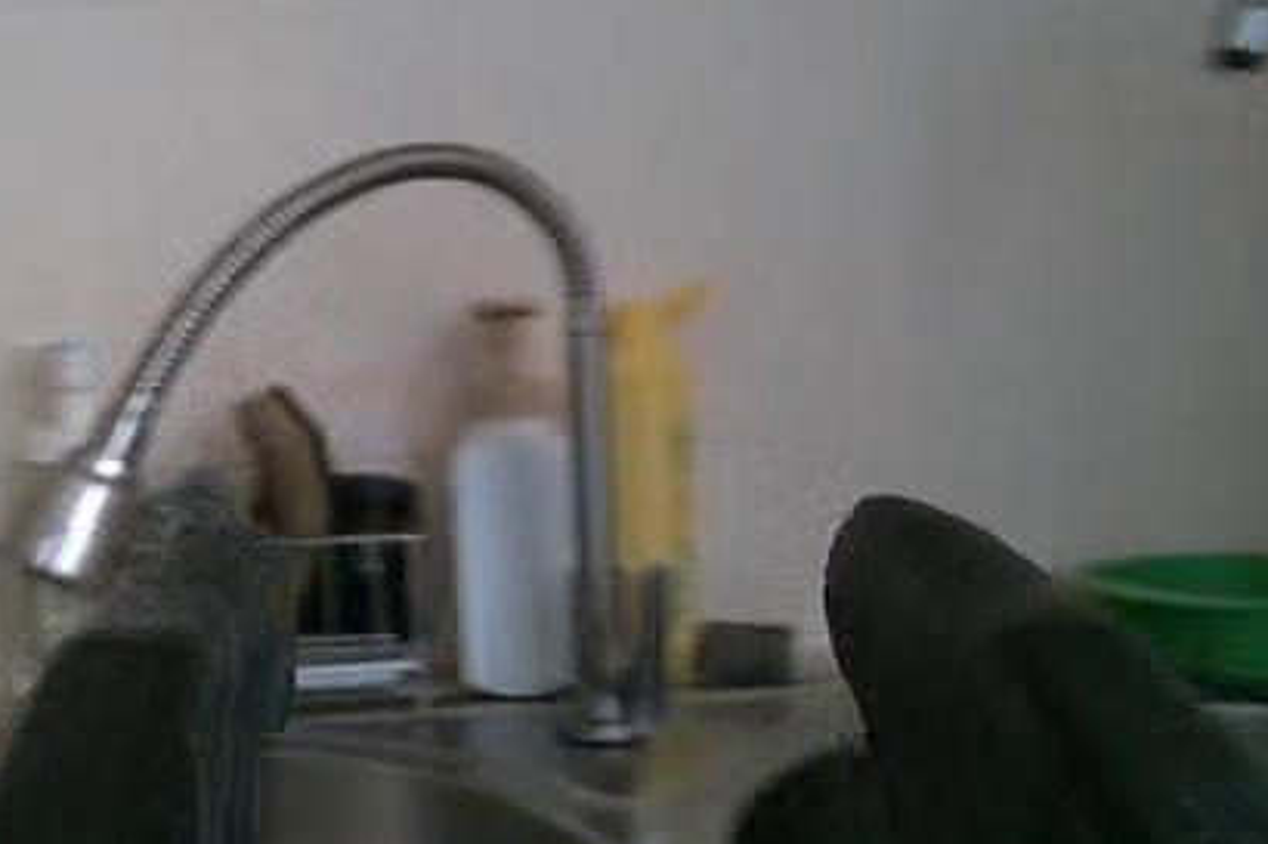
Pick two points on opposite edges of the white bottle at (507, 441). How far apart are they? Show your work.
True size ≈ 18.5 cm
Endpoints: (503, 304), (517, 693)
Size in the image = √((517 - 503)² + (693 - 304)²) = 389 px
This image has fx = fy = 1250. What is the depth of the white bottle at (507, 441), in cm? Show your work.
Depth = focal length · true size / size in the image = 1250 · 18.5 / 389 = 59.4 cm
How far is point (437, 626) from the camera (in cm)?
60.7
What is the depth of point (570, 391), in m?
0.532
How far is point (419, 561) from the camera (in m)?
0.594
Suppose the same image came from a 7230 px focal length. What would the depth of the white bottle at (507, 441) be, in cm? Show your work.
Depth = focal length · true size / size in the image = 7230 · 18.5 / 389 = 343.8 cm
